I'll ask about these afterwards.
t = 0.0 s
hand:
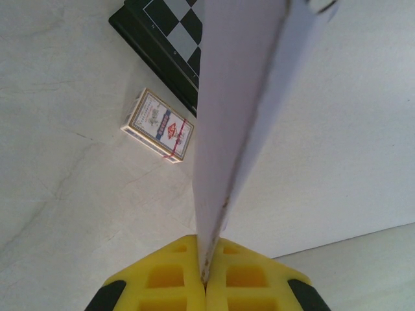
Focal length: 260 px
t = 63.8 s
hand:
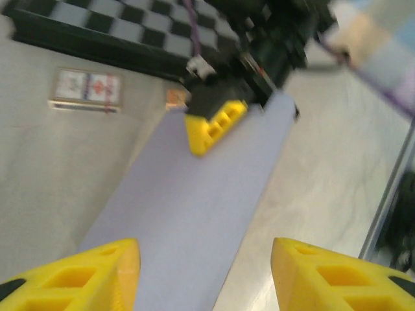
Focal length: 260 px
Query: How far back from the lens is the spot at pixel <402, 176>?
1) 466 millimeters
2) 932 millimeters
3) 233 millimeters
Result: 1
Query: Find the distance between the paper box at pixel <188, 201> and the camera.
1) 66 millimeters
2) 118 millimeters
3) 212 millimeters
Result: 3
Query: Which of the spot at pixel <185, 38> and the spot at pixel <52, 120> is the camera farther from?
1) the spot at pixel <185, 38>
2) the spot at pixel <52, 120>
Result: 1
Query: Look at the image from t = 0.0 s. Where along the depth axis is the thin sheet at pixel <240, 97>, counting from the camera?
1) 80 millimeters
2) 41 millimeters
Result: 2
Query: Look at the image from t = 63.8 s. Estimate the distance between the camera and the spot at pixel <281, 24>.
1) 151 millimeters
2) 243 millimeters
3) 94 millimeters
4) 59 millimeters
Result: 2
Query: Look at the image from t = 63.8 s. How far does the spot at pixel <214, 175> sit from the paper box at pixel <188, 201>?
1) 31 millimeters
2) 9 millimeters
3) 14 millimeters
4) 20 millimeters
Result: 1
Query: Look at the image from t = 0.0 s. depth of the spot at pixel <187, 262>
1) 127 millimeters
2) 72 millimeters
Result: 2
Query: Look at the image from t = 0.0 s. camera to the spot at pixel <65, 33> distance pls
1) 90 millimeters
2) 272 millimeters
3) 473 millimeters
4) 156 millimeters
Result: 2
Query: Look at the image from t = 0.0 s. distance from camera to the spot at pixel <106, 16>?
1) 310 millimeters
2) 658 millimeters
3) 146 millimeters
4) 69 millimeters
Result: 1
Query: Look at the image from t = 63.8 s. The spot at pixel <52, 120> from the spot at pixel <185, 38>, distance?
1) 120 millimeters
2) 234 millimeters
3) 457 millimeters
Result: 2
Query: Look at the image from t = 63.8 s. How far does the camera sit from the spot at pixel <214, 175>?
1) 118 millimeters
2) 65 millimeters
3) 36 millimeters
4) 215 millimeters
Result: 4
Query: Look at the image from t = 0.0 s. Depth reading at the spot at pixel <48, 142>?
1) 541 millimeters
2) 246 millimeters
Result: 2
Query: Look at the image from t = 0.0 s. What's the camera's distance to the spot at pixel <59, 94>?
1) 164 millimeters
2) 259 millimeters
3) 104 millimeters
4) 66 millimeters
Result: 2
